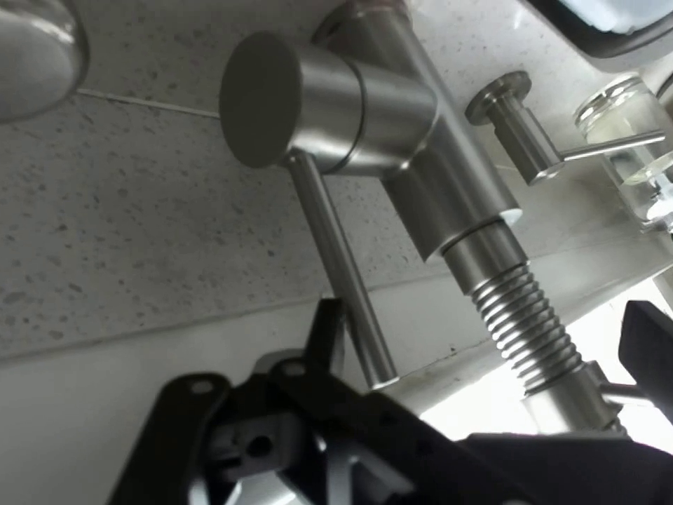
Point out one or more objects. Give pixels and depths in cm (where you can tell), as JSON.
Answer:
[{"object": "soap bottle", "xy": [646, 148]}, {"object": "small tap", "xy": [523, 133], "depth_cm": 34.9}]

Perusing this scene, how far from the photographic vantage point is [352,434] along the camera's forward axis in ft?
0.28

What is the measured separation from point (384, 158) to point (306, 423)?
4.87 inches

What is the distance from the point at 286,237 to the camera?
0.25 m

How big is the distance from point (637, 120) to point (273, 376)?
1.485ft

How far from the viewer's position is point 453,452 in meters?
0.08

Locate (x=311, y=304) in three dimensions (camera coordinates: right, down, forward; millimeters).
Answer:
(-11, 24, 236)

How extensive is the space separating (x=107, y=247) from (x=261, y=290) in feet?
0.20

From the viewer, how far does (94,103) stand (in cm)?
21.3

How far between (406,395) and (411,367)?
48mm

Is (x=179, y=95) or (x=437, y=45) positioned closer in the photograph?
(x=179, y=95)

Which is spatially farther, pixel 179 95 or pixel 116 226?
pixel 179 95

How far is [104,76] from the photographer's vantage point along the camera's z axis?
0.21 meters

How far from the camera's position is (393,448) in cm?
8.2

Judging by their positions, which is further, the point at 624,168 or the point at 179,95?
the point at 624,168

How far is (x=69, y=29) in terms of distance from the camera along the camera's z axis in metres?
0.11

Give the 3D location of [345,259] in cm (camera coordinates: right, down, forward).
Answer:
(0.3, 0.2, 16.1)

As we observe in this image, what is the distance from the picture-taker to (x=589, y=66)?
397mm
